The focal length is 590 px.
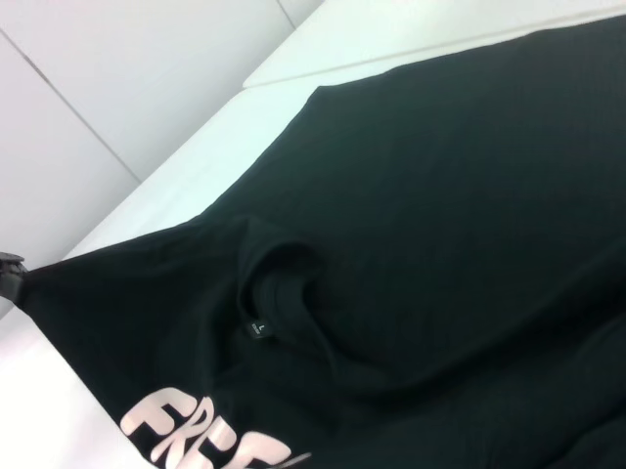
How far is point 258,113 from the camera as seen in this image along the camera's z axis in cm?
81.9

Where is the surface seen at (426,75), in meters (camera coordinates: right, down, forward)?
(0.106, -0.158, 0.583)

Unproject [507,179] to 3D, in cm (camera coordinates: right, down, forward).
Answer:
(12.7, -3.9, 40.2)

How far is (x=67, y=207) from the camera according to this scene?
90.1cm

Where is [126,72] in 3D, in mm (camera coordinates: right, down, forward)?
(-296, -253, 922)

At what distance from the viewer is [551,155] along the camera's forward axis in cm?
39.5

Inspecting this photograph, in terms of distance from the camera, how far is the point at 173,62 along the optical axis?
96.1 cm

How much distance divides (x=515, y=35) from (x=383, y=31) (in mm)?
249

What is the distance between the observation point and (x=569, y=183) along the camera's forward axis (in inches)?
14.50

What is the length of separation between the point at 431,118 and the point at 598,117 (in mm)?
143

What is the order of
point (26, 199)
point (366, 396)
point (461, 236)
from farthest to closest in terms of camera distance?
1. point (26, 199)
2. point (461, 236)
3. point (366, 396)

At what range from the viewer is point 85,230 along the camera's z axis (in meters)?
0.920

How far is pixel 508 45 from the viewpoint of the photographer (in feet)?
1.763

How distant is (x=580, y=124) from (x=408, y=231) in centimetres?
13.4

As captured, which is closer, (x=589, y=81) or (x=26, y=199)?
(x=589, y=81)

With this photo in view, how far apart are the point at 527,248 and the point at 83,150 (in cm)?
74.4

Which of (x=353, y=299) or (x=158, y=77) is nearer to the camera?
(x=353, y=299)

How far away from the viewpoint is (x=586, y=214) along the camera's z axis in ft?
1.126

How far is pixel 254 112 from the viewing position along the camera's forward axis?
32.72 inches

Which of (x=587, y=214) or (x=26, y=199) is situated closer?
(x=587, y=214)

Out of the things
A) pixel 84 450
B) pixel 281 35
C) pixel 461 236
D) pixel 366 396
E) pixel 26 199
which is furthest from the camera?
pixel 281 35

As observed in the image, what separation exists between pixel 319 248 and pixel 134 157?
1.927 feet

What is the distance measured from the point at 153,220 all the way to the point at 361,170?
34.2cm
